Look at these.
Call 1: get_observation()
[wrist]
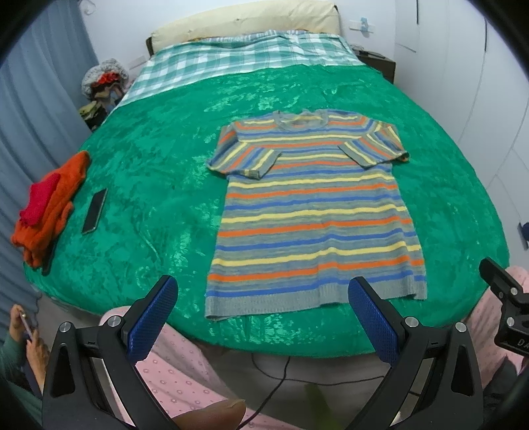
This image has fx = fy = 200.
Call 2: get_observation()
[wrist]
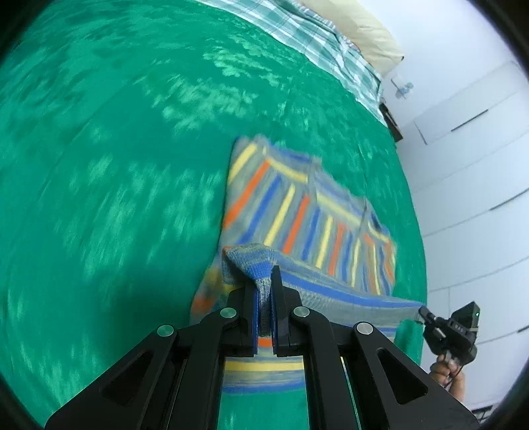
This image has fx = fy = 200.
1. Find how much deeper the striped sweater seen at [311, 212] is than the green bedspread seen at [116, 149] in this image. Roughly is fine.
It's 0.12 metres farther away.
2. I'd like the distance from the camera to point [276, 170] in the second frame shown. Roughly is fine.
The depth is 0.28 metres.
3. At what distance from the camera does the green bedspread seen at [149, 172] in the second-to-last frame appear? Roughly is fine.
0.51 metres or so.
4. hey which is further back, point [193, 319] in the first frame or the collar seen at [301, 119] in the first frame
That would be the collar seen at [301, 119] in the first frame.
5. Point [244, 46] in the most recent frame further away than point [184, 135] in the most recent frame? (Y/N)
Y
